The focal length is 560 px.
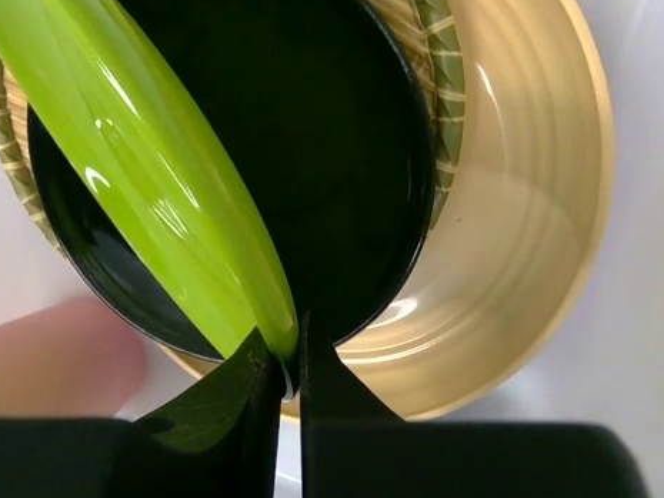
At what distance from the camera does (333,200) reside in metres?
0.189

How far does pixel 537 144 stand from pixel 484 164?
17mm

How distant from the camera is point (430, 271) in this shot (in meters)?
0.203

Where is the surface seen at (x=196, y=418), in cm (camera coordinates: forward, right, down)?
(7.6, -1.9, 2.3)

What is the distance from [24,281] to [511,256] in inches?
9.47

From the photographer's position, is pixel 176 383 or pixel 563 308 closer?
pixel 563 308

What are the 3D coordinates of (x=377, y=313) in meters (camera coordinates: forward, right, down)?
(0.189, 0.015, 0.022)

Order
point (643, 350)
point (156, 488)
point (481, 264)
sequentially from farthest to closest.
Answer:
point (643, 350) > point (481, 264) > point (156, 488)

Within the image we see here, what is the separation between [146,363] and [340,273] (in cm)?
14.0

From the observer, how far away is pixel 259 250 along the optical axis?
12.3 cm

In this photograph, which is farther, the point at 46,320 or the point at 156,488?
the point at 46,320

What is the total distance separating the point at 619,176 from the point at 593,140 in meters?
0.049

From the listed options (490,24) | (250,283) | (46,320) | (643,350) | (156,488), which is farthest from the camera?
(46,320)

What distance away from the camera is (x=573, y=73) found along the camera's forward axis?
162 millimetres

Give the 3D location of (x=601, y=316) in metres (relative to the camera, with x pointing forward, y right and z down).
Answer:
(0.219, 0.105, 0.026)

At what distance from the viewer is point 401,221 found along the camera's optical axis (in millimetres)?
183

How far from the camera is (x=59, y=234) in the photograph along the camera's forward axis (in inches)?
8.42

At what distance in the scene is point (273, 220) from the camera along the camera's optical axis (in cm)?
19.5

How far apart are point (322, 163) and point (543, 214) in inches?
2.89

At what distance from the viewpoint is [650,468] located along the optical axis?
233 millimetres

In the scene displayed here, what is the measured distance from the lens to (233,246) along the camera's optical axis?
0.391 feet

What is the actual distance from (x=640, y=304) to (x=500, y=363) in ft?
0.222

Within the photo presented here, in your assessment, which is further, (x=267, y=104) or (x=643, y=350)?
(x=643, y=350)
